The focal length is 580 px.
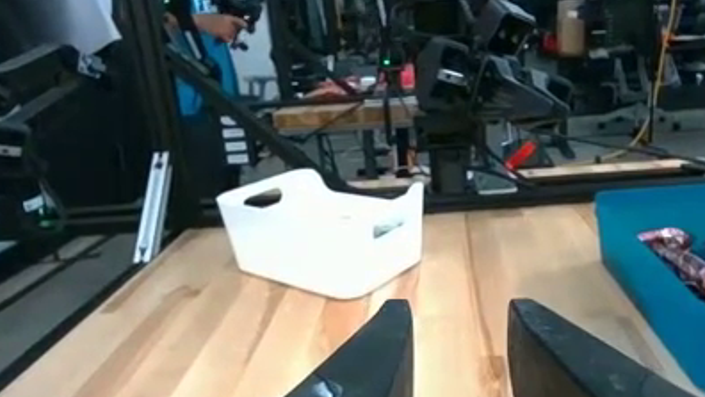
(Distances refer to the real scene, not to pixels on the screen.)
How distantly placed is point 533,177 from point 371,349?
742mm

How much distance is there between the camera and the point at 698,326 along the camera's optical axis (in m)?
0.333

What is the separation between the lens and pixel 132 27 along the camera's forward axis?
72.9 centimetres

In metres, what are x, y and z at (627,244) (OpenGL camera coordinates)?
(0.226, -0.038, -0.453)

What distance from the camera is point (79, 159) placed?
136.92 inches

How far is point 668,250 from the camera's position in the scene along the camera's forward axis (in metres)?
0.497

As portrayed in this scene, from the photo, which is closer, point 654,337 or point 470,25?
point 654,337

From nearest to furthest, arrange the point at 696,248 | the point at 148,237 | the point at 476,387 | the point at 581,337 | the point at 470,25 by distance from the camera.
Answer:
the point at 581,337
the point at 476,387
the point at 696,248
the point at 470,25
the point at 148,237

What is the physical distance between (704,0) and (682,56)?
0.395 m

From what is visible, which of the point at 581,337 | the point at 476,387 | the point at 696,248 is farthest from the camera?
the point at 696,248

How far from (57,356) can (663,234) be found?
546 millimetres

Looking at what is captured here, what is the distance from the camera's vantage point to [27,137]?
2.664 ft

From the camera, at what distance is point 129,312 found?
575mm

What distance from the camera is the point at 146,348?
0.503 metres

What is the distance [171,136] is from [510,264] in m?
0.450

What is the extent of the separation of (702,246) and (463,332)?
0.889 ft

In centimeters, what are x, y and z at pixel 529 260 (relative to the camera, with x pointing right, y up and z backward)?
(18.1, -6.3, -57.4)

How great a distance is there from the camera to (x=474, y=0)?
624 mm

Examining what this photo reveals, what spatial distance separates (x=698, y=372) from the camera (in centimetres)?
34.5

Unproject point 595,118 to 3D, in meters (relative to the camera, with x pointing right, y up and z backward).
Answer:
(1.821, 0.602, -4.206)

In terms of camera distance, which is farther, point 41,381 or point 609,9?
point 609,9

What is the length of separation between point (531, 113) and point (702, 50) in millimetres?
4298

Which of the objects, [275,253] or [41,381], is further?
[275,253]
